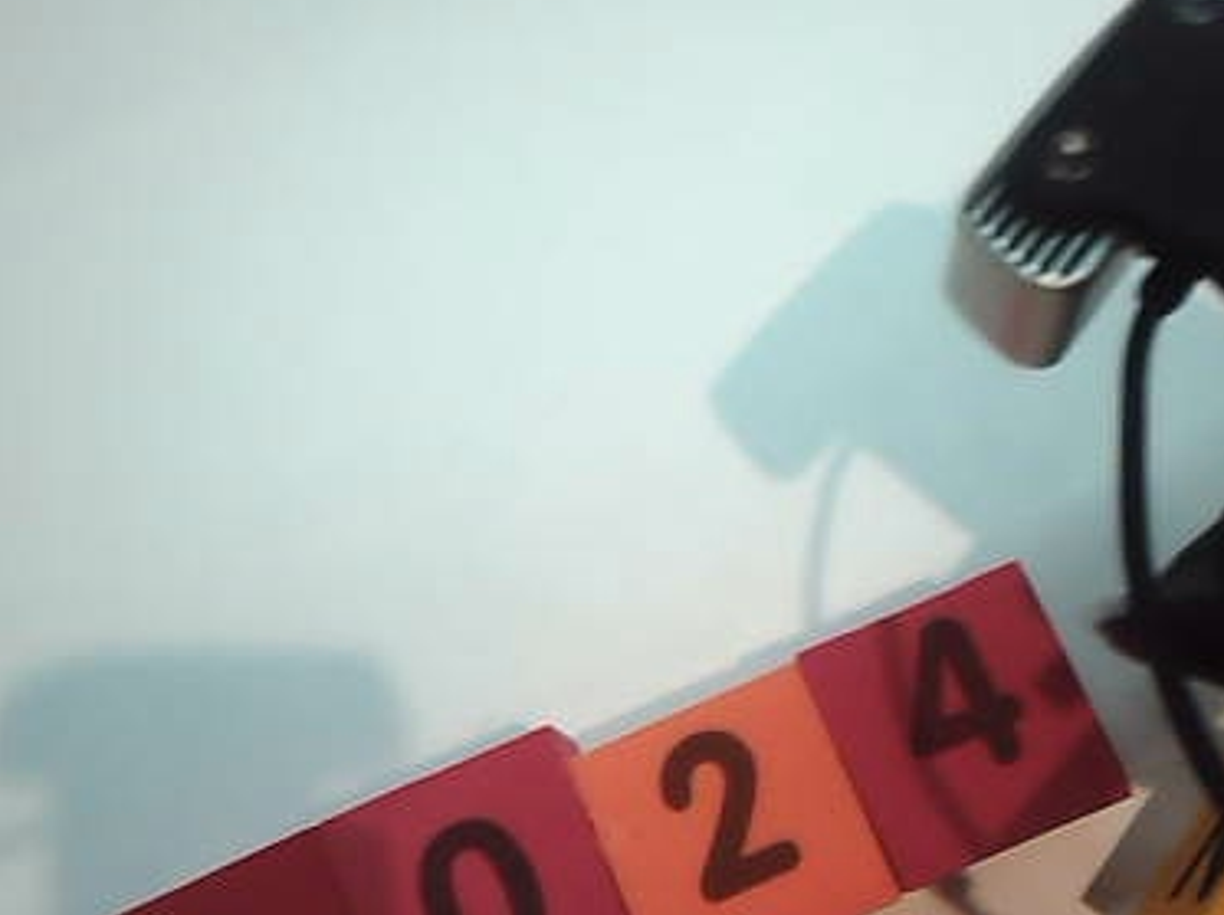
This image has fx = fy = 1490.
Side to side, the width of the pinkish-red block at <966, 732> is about five centimetres.
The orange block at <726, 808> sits thirty centimetres from the camera.
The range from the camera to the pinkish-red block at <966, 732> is thirty centimetres.
